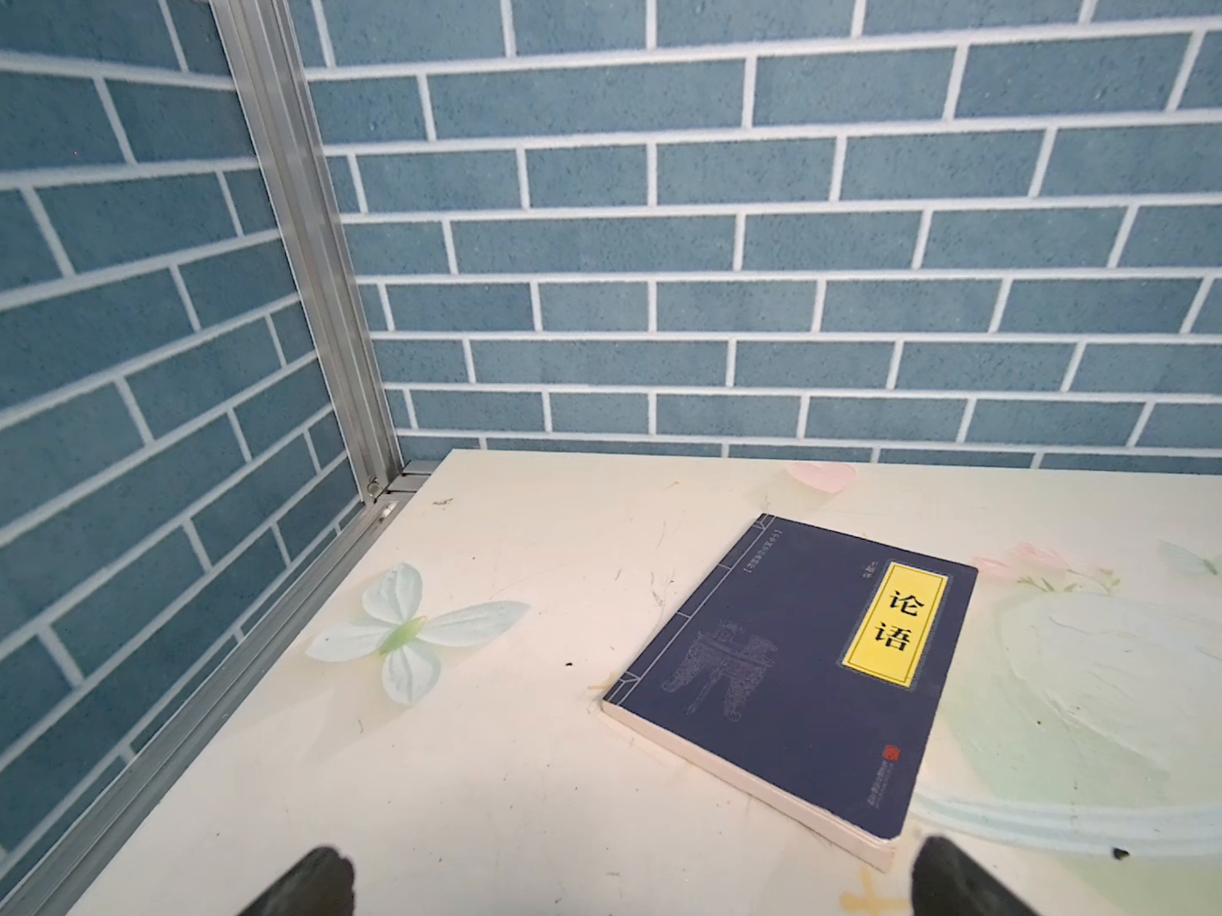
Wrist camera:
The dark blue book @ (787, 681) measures 127 millimetres across.
